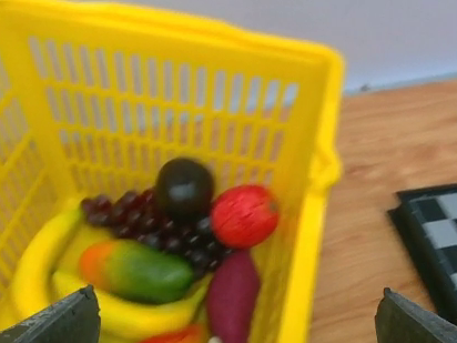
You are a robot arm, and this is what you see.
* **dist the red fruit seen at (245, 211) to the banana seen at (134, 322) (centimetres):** 15.2
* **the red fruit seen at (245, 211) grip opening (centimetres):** 6.9
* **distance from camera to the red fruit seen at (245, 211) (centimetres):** 46.8
